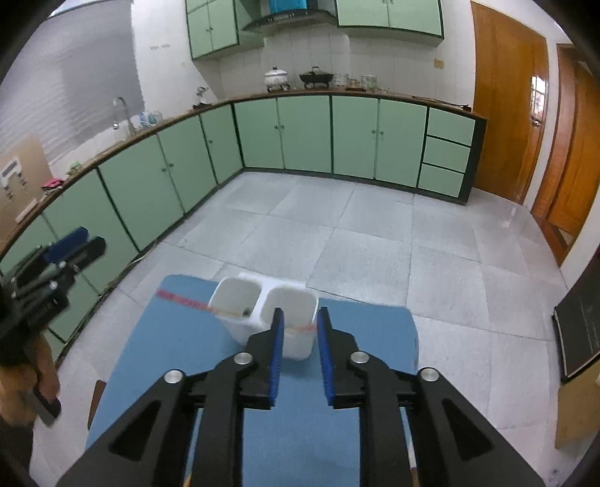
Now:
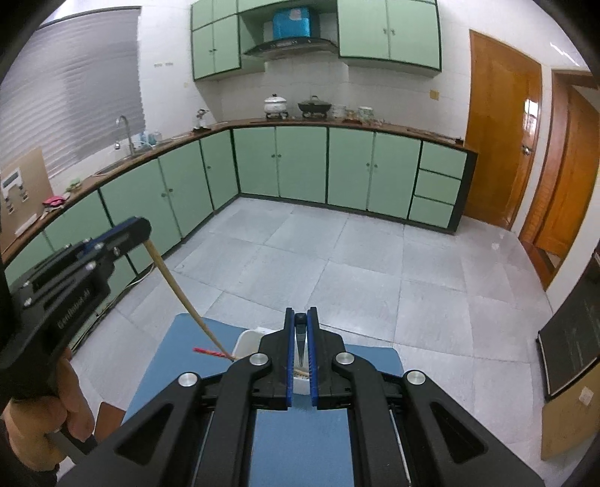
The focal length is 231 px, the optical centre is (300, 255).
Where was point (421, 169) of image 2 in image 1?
[428, 136]
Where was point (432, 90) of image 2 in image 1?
[436, 59]
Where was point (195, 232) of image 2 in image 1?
[198, 207]
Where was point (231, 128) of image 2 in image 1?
[231, 102]
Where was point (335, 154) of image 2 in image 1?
[339, 122]
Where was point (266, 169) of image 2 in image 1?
[269, 141]
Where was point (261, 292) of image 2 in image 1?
[264, 261]
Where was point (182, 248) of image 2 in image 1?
[185, 224]
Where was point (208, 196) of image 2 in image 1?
[211, 170]
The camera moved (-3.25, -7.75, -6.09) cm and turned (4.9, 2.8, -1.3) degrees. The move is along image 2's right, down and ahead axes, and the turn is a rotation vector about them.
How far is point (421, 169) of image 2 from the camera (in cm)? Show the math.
Match in image 1: (428, 136)
Lens distortion: too large to triangulate
Depth by eye ≈ 150.4 cm
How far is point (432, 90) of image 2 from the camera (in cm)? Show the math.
Match in image 1: (436, 59)
Lens distortion: too large to triangulate
Depth by eye ≈ 143.1 cm
